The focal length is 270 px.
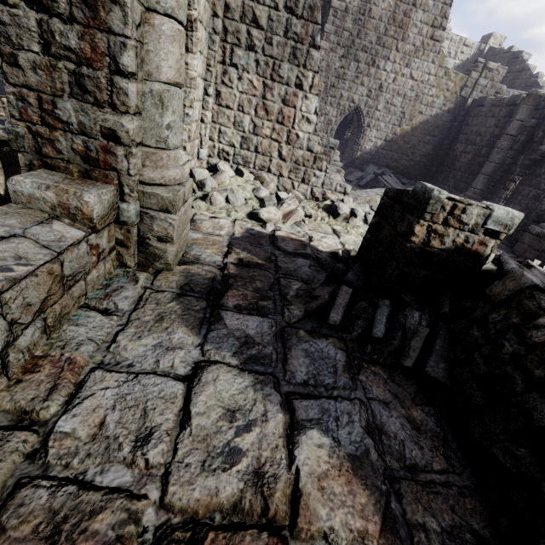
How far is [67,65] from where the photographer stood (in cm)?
276

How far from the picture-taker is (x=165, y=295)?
146 inches

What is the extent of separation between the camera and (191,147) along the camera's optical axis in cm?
720

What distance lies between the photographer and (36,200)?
9.52 ft

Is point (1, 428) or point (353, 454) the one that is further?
point (353, 454)

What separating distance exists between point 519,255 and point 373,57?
12824 mm

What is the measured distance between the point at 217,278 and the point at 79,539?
3108 millimetres

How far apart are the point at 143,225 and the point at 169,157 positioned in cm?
99

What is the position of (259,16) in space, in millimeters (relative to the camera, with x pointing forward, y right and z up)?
(6812, -330, 6397)

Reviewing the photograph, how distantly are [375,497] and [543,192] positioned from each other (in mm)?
15004

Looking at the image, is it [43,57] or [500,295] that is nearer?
[43,57]

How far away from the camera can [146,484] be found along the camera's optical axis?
1.94m

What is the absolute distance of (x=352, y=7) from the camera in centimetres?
1384

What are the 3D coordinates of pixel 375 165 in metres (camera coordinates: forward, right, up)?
(18.16, 6.89, 7.12)

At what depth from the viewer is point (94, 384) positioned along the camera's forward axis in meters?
2.45

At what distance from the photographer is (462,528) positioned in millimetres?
2205

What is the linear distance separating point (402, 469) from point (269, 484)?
1.27 meters

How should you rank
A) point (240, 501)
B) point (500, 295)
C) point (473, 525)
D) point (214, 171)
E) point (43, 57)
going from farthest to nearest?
point (214, 171)
point (500, 295)
point (43, 57)
point (473, 525)
point (240, 501)

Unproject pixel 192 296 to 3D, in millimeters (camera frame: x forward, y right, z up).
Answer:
(3820, -1116, -340)

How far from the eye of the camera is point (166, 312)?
3.43 meters

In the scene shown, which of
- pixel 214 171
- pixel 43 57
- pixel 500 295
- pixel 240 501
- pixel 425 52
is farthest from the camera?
pixel 425 52

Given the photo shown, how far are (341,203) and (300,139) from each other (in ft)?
7.53

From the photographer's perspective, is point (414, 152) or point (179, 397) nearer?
point (179, 397)
